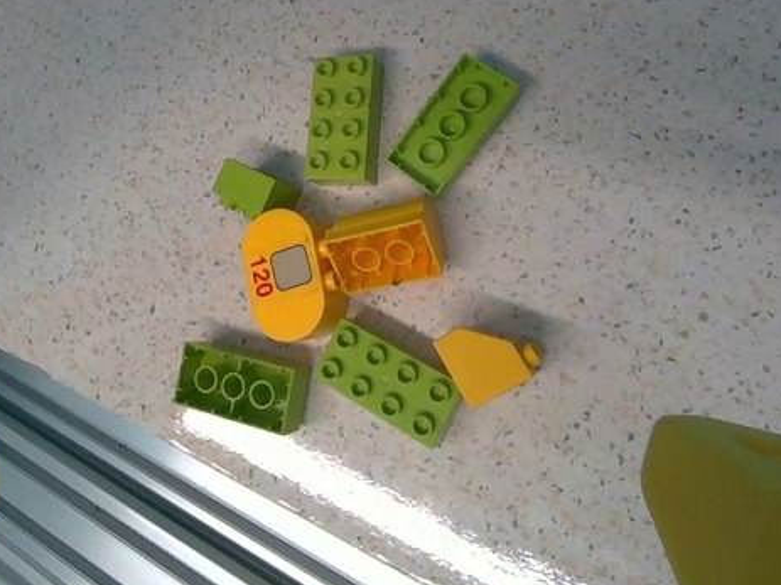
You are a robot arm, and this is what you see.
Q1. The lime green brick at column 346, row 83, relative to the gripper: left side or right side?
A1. right

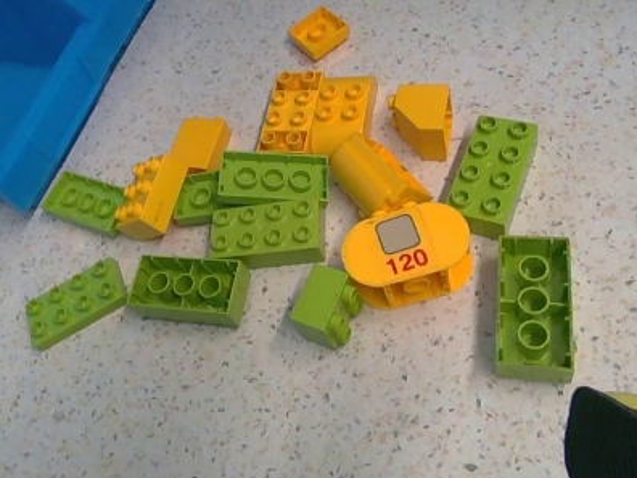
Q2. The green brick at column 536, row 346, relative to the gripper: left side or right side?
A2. right

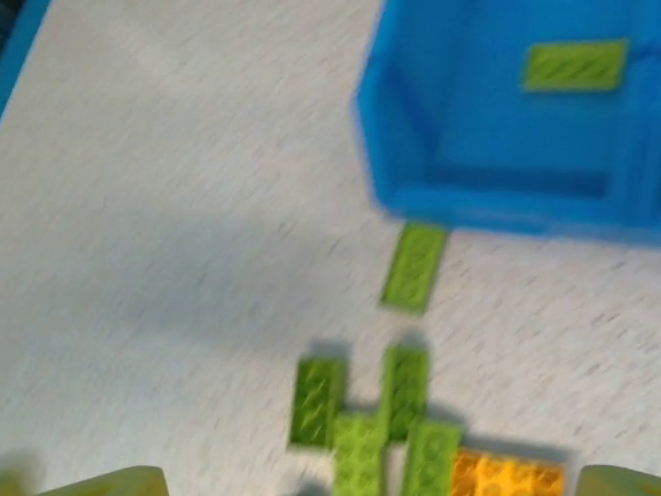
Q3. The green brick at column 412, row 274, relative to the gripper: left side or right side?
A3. right

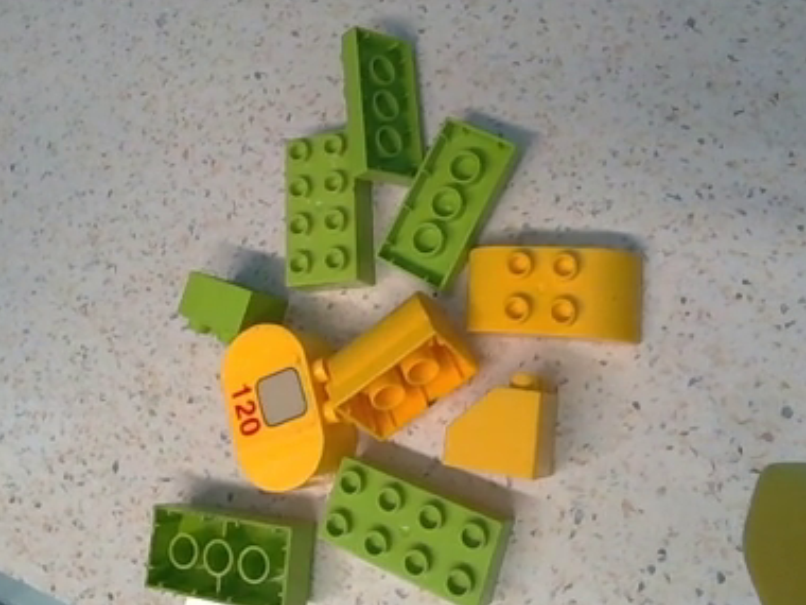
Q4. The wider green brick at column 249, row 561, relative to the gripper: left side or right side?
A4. left

